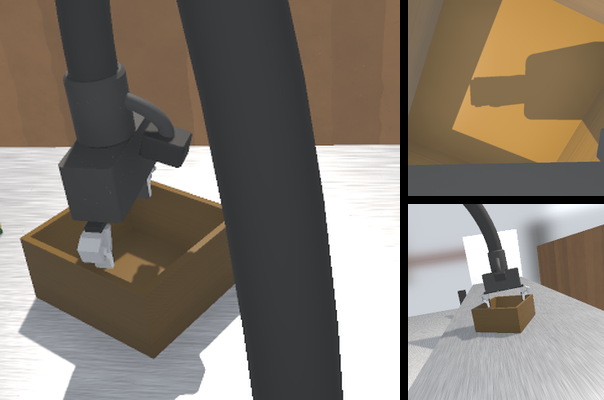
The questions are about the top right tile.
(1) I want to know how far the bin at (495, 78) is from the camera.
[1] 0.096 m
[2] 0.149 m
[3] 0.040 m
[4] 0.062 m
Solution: 2
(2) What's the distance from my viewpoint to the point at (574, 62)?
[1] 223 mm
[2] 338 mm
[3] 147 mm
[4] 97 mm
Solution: 3
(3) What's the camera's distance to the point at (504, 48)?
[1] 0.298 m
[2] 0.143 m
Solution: 2
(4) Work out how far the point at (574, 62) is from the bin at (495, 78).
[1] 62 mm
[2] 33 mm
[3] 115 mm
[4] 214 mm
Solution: 1
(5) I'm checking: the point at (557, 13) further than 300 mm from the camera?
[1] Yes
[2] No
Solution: 2
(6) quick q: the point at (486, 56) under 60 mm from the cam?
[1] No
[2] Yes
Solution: 1
